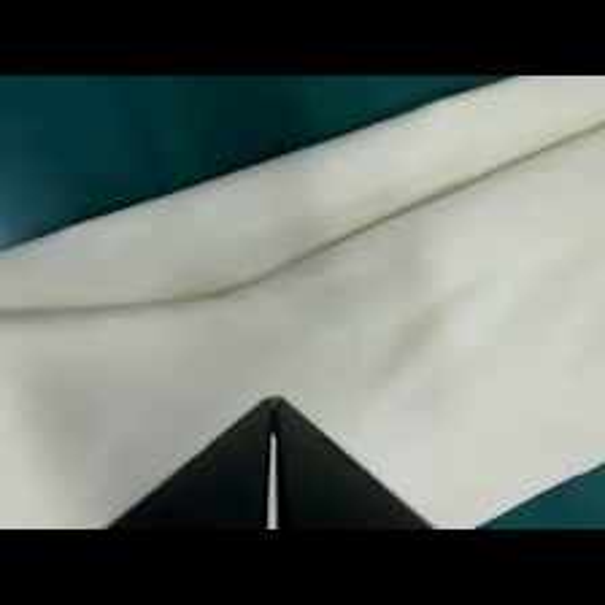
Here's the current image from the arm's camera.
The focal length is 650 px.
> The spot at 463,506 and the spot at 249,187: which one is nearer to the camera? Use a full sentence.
Between the spot at 249,187 and the spot at 463,506, the nearer to the camera turns out to be the spot at 249,187.
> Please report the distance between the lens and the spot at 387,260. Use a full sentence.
The camera is separated from the spot at 387,260 by 24.6 centimeters.
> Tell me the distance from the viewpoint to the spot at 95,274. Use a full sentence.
The spot at 95,274 lies at roughly 22.3 centimeters from the camera.
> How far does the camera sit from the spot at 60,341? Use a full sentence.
Seen from the camera, the spot at 60,341 lies at a depth of 22.4 centimeters.
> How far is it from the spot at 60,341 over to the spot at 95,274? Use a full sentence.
From the spot at 60,341 to the spot at 95,274 it is 2.6 centimeters.
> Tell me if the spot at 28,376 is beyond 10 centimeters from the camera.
yes
